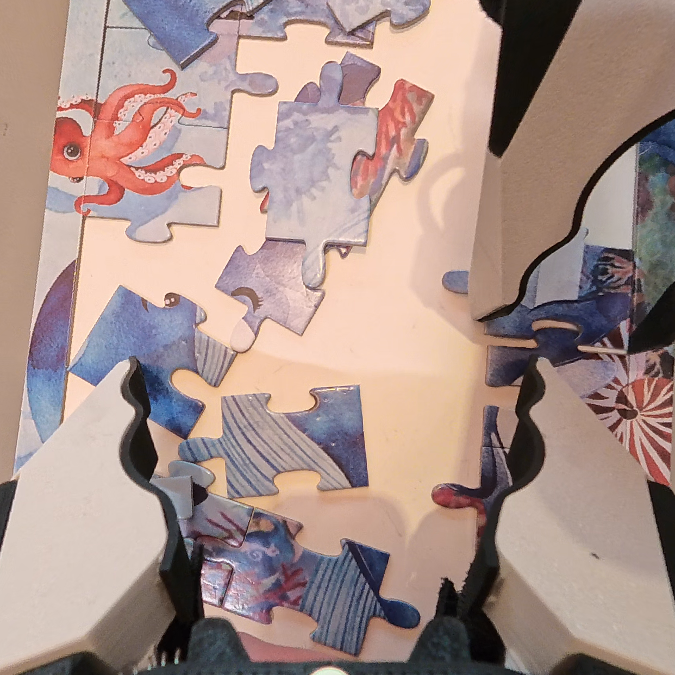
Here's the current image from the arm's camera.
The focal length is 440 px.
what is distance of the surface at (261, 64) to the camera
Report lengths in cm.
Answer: 17.0 centimeters.
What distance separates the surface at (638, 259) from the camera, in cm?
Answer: 15.6 centimeters.
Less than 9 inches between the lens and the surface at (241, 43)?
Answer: Yes.
